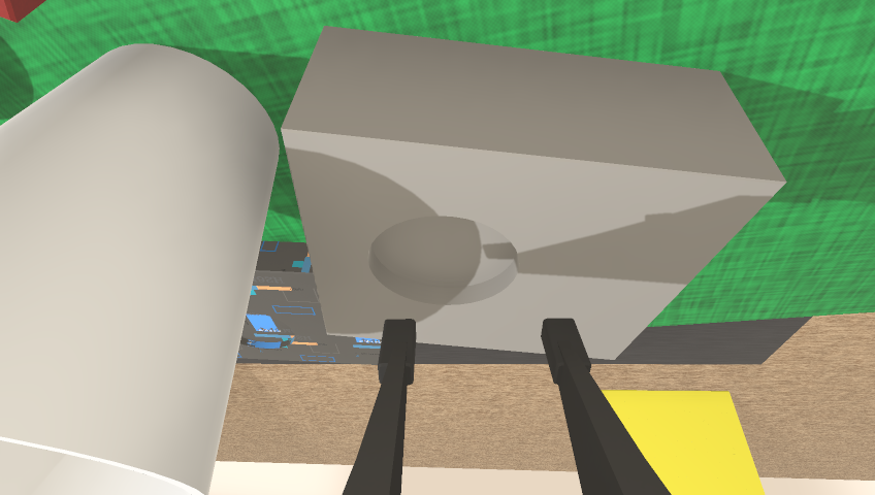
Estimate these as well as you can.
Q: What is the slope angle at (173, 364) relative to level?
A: Approx. 83 deg.
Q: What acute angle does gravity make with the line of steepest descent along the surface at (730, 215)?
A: Approx. 90 deg.
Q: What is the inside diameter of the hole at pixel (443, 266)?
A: Approx. 46mm.
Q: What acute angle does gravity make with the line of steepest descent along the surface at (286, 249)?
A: Approx. 0 deg.
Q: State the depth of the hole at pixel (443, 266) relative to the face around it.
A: Approx. 7mm.
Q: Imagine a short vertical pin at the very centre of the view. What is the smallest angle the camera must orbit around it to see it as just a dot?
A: Approx. 52 deg.
